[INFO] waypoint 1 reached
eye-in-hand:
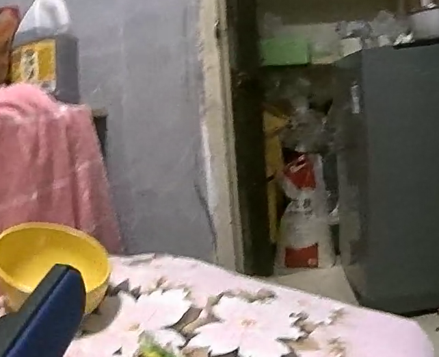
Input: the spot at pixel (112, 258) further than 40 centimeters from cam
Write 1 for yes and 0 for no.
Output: 1
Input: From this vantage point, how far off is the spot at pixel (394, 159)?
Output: 111.2 centimeters
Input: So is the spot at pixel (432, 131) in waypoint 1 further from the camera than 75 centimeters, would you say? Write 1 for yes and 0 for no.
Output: 1
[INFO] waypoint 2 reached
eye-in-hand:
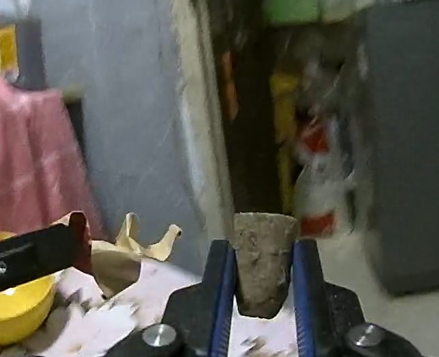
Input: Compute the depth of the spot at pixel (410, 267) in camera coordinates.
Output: 112.0 centimeters
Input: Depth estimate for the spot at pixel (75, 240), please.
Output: 16.6 centimeters
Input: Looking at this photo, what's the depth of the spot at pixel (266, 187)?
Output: 161.2 centimeters
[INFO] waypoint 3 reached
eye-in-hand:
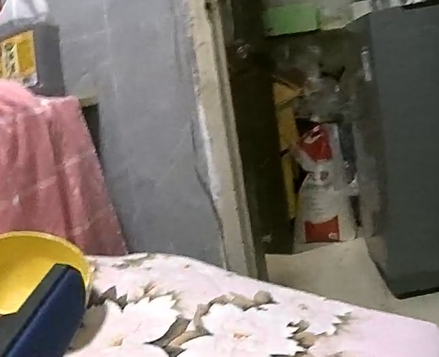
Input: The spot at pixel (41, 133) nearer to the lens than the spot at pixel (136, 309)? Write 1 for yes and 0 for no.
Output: 0
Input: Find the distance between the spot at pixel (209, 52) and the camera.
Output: 74.0 centimeters
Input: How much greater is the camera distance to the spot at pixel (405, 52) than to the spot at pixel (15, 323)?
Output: 89.0 centimeters
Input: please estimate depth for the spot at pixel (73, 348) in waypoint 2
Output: 37.5 centimeters
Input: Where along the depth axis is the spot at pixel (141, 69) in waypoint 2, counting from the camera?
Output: 74.3 centimeters
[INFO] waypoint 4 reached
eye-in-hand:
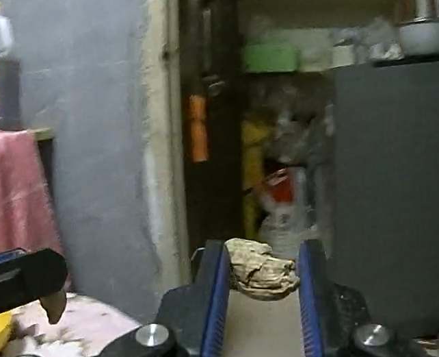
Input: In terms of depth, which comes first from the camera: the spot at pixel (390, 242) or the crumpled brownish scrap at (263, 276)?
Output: the crumpled brownish scrap at (263, 276)
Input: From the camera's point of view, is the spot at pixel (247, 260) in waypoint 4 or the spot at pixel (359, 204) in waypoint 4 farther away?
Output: the spot at pixel (359, 204) in waypoint 4
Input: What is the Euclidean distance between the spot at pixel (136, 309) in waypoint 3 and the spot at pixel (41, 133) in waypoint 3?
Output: 31.8 centimeters
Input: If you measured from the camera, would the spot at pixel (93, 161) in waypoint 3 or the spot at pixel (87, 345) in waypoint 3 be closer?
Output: the spot at pixel (87, 345) in waypoint 3
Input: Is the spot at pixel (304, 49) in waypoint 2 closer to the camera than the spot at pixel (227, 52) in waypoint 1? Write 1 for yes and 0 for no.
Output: 0
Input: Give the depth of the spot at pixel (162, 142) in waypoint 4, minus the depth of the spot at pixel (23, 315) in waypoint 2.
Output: 42.7 centimeters
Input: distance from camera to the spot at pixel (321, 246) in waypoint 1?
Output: 172.3 centimeters
